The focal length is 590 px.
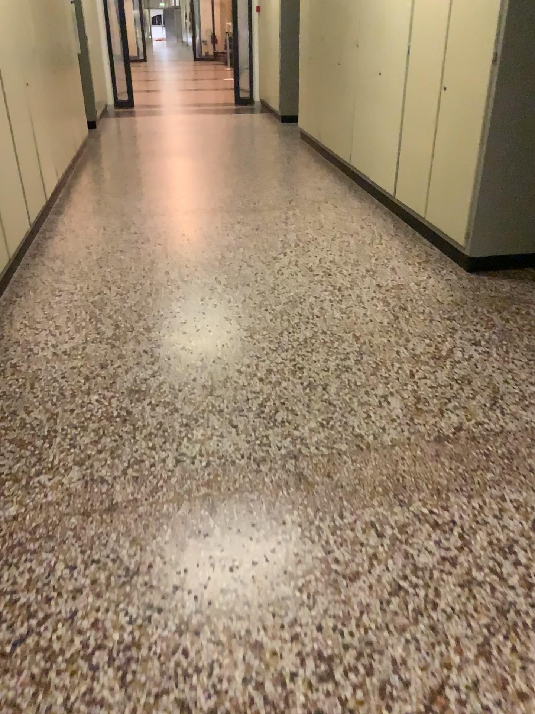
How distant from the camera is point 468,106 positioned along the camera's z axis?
3.26 metres

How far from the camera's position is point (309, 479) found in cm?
196

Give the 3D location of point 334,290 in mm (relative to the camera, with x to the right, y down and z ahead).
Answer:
(384, -334, 3346)

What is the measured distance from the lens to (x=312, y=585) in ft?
5.22

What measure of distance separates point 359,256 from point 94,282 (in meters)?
1.66

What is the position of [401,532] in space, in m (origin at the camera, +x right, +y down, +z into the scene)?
(0.40, 0.54, 1.75)

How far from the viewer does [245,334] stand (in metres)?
2.87

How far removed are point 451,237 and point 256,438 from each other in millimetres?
2108

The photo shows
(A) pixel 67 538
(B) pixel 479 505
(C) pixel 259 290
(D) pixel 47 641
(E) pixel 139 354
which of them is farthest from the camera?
(C) pixel 259 290

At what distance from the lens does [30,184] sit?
4.00 metres

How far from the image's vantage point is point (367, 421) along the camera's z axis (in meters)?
2.25

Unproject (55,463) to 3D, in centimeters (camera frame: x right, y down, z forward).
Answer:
(-73, 39, 204)

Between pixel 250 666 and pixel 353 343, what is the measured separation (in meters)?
1.66

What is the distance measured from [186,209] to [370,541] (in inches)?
142

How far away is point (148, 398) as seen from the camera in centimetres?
238

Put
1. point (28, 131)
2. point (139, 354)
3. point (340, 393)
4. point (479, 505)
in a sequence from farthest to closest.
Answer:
1. point (28, 131)
2. point (139, 354)
3. point (340, 393)
4. point (479, 505)

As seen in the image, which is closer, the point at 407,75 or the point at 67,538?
the point at 67,538

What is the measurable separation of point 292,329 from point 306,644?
169cm

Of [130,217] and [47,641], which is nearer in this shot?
[47,641]

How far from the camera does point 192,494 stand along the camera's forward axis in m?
1.91

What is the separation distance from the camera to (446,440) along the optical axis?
2135 millimetres

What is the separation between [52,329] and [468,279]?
2.32 metres

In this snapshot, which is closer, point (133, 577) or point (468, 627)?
point (468, 627)
